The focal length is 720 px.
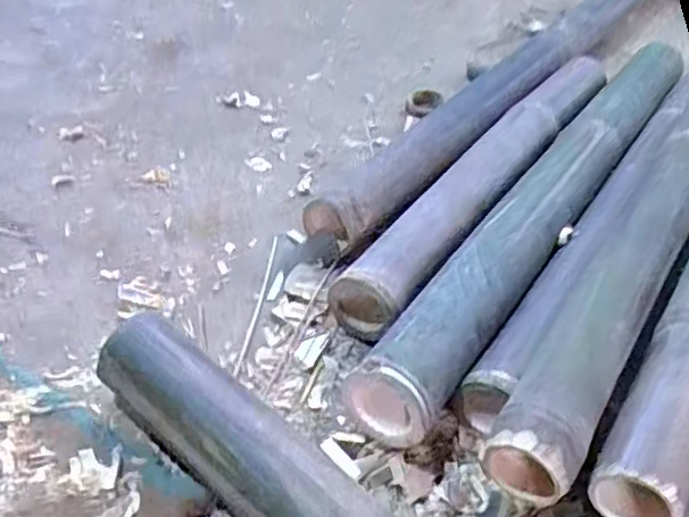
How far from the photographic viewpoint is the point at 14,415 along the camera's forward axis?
0.62 m

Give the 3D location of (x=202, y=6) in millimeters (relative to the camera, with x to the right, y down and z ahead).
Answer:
(-226, -403, 1154)

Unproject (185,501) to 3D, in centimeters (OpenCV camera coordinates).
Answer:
(-12.4, 19.0, 56.5)

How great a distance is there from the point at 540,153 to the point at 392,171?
200mm

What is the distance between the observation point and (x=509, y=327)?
2.195 ft

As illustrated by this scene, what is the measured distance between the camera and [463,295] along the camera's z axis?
0.65 metres

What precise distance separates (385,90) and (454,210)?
325mm

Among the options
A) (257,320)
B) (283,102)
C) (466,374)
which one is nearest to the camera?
(466,374)

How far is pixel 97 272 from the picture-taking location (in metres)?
0.74

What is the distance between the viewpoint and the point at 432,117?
2.889ft

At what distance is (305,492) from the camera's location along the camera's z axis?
515mm

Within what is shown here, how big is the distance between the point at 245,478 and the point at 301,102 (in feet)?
1.97

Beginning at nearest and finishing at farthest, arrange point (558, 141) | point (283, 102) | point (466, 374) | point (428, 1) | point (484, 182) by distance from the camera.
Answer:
point (466, 374) < point (484, 182) < point (558, 141) < point (283, 102) < point (428, 1)

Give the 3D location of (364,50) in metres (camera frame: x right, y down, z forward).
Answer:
(0.030, -0.309, 1.073)

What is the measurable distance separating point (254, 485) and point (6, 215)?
447 millimetres

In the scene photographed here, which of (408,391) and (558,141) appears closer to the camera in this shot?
(408,391)

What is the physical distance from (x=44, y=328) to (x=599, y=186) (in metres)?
0.62

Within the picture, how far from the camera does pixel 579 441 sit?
525 mm

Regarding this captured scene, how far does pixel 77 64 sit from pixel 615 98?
29.34 inches

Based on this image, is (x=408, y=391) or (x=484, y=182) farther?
(x=484, y=182)

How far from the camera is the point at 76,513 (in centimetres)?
56.2

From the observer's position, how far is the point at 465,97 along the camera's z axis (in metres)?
0.93
